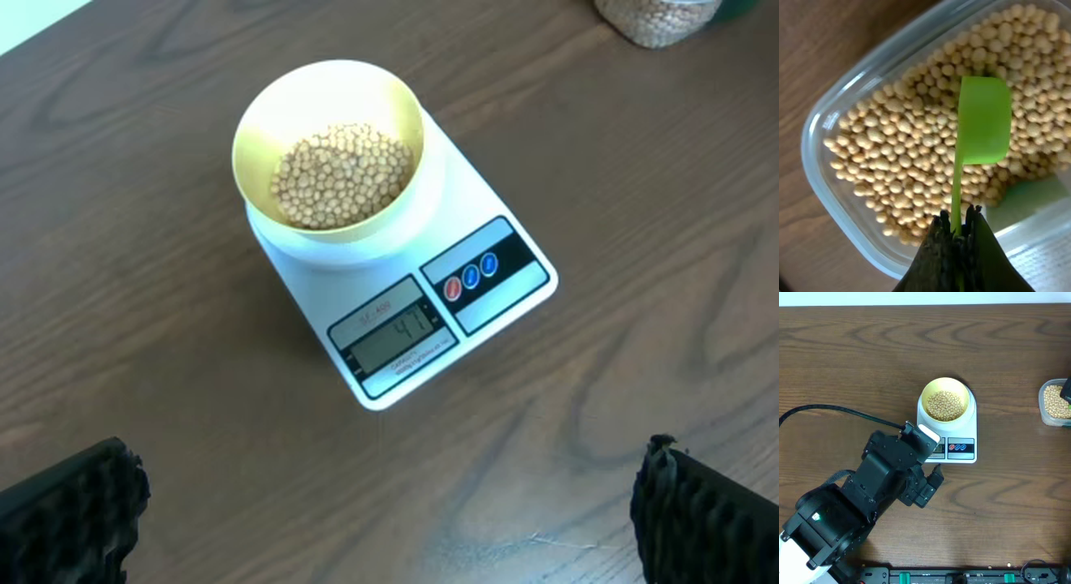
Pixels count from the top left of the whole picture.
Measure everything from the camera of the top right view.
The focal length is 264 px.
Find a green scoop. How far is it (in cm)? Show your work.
Pixel: (983, 122)
Edge pixels: (955, 154), (1003, 157)
Span in pixels = sqrt((1003 - 955)**2 + (157 - 154)**2) = 48 px
Physical span ~ 2.3 cm
Depth = focal length * physical span / span in pixels = 264 * 2.3 / 48 = 12.6 cm
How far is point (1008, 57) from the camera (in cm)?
13.1
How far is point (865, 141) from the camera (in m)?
0.138
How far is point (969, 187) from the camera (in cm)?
15.7
